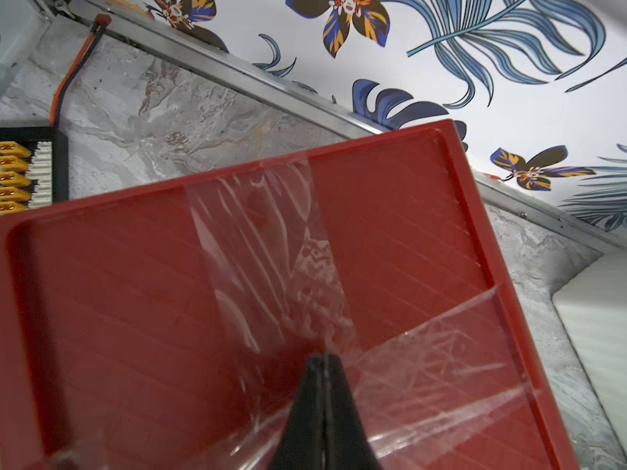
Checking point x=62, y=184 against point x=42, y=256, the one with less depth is point x=42, y=256.
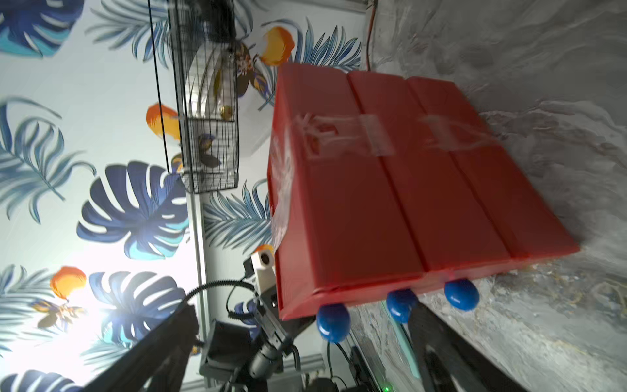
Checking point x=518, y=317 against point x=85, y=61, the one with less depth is point x=518, y=317.
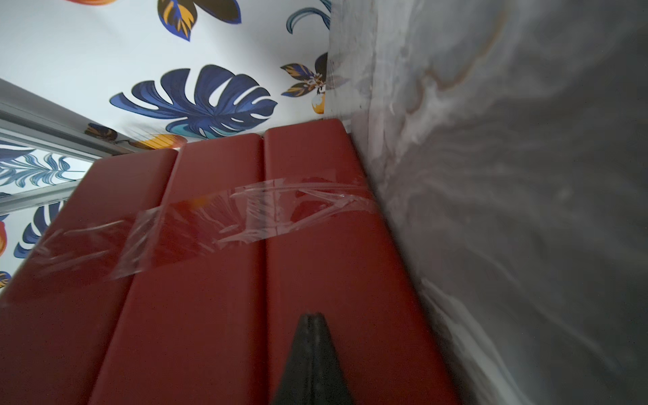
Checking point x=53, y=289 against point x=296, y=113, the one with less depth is point x=53, y=289.
